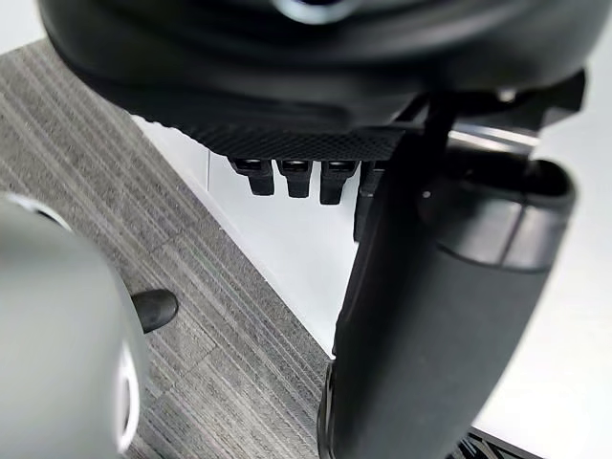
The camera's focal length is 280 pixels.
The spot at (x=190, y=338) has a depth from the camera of 54.1cm.
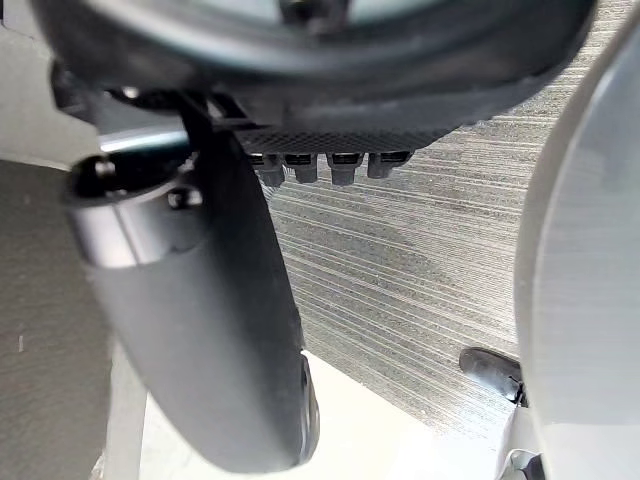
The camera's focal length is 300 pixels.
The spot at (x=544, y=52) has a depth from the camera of 4.6cm.
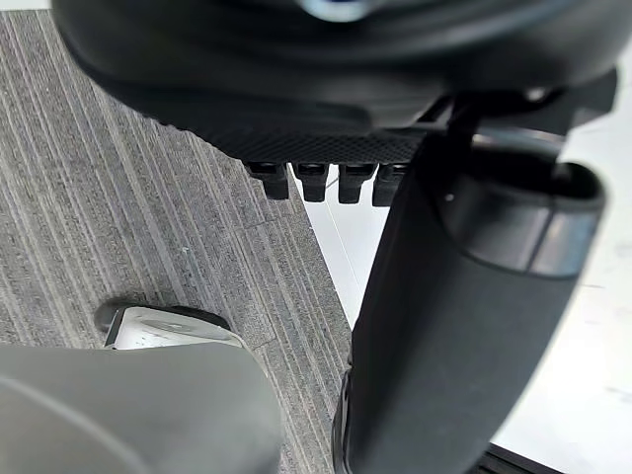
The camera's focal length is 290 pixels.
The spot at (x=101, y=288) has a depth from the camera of 46.7cm.
